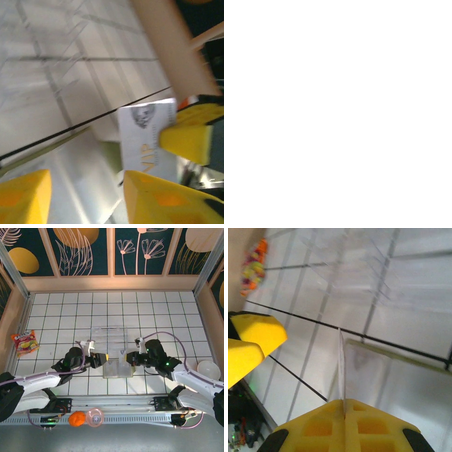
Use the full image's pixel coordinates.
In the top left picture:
Operator: Does the TCP fall short of the thin pale grey-white credit card at (x=144, y=133) after 150 millimetres along its heading?
1) Yes 2) No
Robot: 2)
Operator: Lateral offset, tool tip to the thin pale grey-white credit card at (x=144, y=133)?
1) right: 50 millimetres 2) left: 50 millimetres
Robot: 1)
